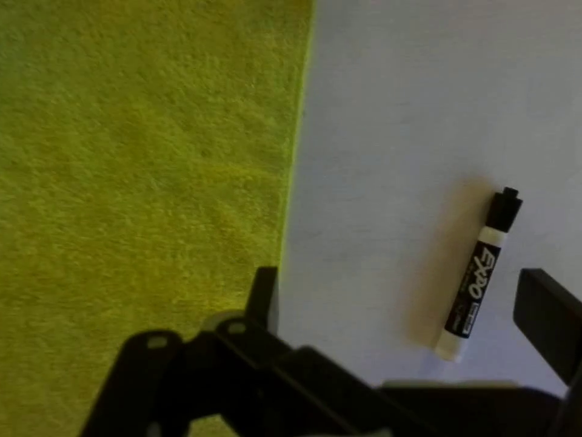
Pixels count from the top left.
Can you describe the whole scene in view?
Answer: A black-capped Expo marker lies on a plain pale surface on the right. A yellow-green fuzzy cloth covers the left side, its edge running roughly from top to bottom. Dark gripper parts show along the bottom and at the right edge.
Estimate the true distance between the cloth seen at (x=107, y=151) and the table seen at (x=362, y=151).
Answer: 14.2 centimeters
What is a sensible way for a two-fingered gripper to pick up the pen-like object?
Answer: Grip across its barrel, near the middle.
